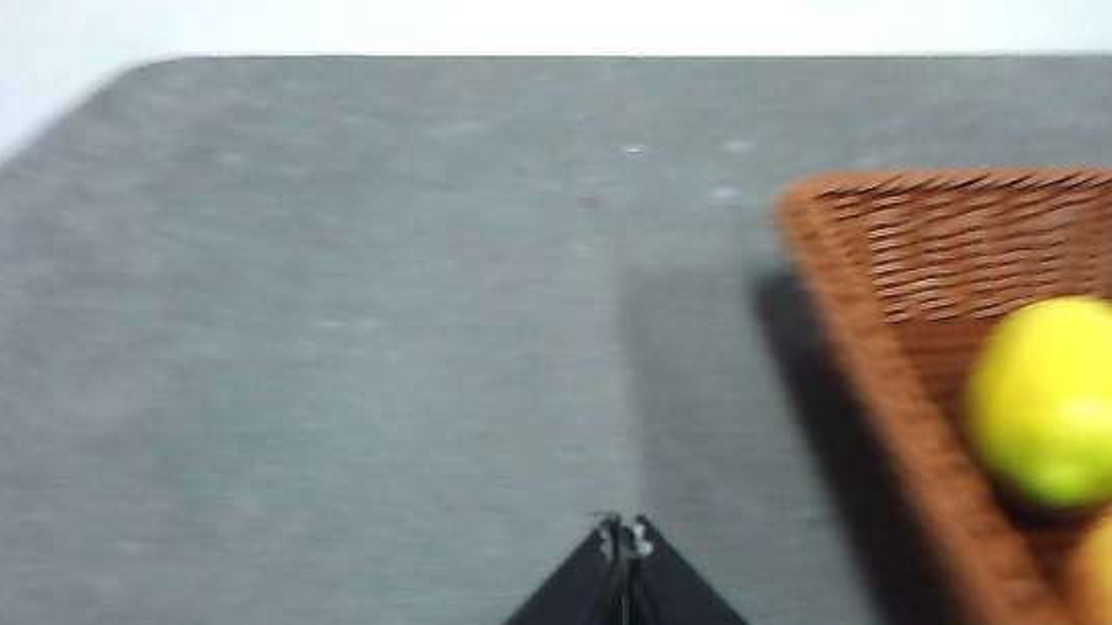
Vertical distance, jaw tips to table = 4.5 inches
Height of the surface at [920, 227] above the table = 1.7 inches
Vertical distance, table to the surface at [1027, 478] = 1.3 inches
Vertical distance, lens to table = 8.3 inches
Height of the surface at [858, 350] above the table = 2.4 inches
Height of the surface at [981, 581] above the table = 2.5 inches
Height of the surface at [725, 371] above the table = 0.0 inches
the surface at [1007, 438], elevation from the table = 1.6 inches
